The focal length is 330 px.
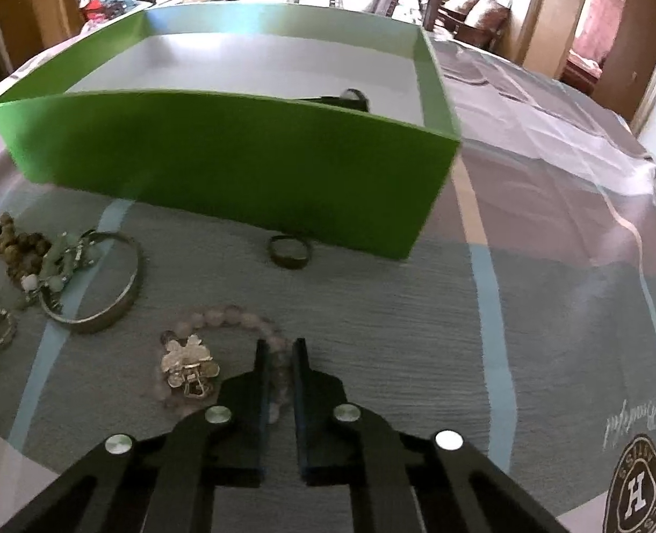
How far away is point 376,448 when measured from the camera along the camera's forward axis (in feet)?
0.219

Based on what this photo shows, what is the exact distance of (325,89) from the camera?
0.851 feet

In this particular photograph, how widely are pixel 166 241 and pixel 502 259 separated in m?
0.189

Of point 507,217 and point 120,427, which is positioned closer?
point 120,427

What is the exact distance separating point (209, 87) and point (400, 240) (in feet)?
0.716

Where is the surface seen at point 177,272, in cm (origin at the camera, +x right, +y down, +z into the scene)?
(-7.1, 0.3, 14.4)

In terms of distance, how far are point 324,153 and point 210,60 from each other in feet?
0.820

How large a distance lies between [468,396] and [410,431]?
0.032m

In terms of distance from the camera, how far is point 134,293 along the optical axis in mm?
134

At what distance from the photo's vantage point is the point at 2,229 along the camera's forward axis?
0.133 metres

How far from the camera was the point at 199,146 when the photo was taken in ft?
0.416

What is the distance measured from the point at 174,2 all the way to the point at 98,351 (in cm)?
383.7

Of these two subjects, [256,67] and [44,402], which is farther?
[256,67]

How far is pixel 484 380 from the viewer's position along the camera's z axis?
0.444 feet

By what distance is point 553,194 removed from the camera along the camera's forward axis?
0.761 ft

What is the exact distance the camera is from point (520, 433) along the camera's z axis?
0.122m

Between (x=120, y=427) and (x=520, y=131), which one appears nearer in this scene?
(x=120, y=427)

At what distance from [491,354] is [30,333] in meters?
0.227

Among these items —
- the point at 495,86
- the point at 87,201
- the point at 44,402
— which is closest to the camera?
the point at 44,402

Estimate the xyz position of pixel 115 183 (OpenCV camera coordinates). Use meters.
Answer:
(-0.118, -0.048, 0.154)

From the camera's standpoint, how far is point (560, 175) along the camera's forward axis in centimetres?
25.5

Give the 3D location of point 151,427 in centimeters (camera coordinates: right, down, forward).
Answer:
(-6.6, 6.3, 10.3)

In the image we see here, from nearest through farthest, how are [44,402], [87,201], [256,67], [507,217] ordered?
[44,402] → [87,201] → [507,217] → [256,67]
